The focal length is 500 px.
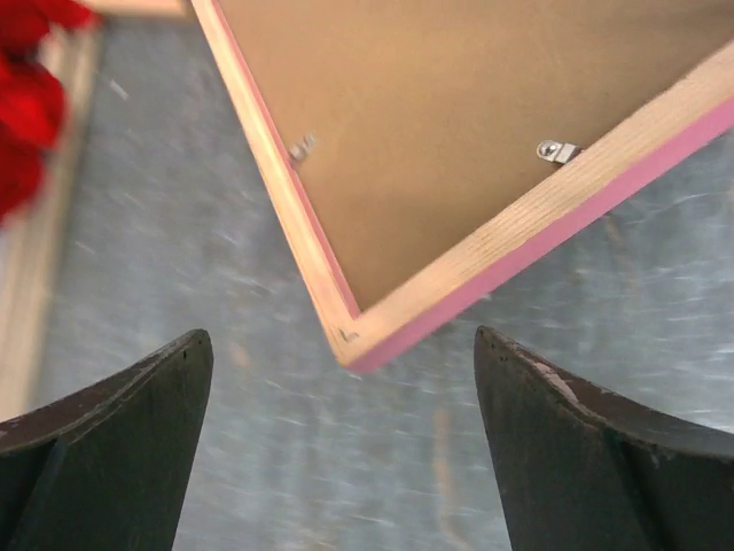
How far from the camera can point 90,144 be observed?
0.48 metres

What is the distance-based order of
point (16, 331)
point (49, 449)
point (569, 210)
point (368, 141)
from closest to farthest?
point (49, 449) < point (569, 210) < point (368, 141) < point (16, 331)

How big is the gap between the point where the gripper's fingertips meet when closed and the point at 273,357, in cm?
24.5

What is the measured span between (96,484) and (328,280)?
0.483 feet

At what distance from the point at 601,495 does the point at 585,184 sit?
119mm

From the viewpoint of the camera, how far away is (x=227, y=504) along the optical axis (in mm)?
393

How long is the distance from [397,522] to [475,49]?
29.1 cm

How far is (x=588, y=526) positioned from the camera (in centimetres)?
8.0

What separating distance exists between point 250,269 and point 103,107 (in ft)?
0.81

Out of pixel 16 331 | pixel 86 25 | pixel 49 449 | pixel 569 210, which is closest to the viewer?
pixel 49 449

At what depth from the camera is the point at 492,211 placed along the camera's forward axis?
0.20 metres

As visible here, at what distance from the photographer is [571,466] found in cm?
8.6

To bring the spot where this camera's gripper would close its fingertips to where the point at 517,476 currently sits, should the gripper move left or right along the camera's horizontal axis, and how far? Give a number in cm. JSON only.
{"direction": "right", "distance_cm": 4.2}

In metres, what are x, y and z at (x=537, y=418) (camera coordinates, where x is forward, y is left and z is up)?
(0.101, -0.034, -0.029)

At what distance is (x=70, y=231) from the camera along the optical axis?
491 mm

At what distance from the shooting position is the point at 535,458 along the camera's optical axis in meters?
0.10

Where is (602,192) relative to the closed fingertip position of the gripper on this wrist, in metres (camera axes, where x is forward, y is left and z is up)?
(0.019, -0.086, 0.047)

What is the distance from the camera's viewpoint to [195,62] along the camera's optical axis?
16.87 inches

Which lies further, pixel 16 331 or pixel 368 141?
pixel 16 331

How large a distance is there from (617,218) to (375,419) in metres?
0.20

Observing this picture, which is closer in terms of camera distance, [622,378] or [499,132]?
[499,132]

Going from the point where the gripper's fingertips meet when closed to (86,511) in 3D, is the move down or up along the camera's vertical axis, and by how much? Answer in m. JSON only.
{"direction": "down", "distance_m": 0.017}

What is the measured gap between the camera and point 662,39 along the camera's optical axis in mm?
183

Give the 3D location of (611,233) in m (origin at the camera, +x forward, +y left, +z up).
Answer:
(0.288, -0.140, 0.024)

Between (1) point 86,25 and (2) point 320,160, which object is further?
(1) point 86,25

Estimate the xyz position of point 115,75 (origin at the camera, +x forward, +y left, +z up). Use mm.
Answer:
(472, 247, 196)
